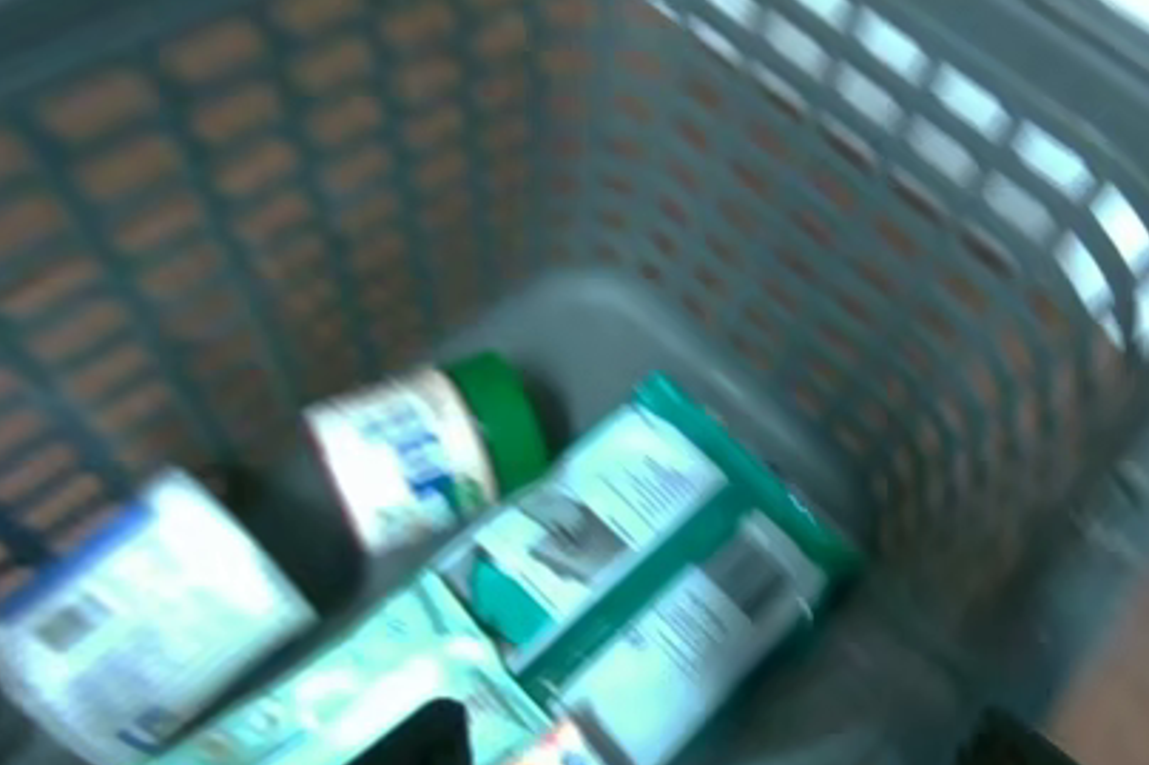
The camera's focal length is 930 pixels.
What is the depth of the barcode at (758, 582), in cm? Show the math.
Physical span ~ 3.4 cm
Edges: (726, 550), (778, 602)
Span in the image = sqrt((778 - 726)**2 + (602 - 550)**2) = 74 px
Depth = focal length * physical span / span in the image = 930 * 3.4 / 74 = 42.7 cm
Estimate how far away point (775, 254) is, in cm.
42.4
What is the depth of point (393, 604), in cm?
38.3
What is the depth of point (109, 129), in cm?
26.1
